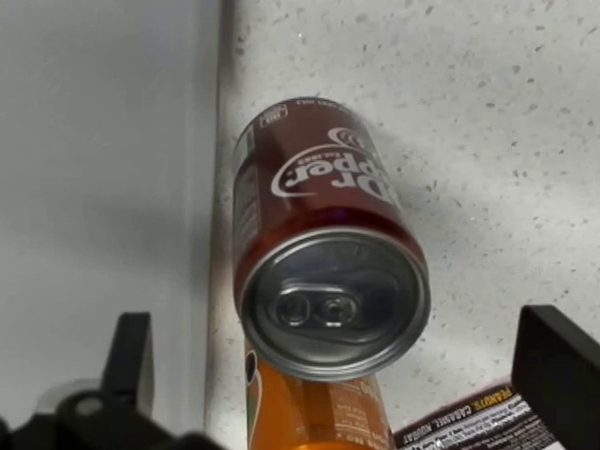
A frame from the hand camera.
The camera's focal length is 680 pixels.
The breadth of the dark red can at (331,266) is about 0.051 metres.
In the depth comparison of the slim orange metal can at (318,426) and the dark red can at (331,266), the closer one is the dark red can.
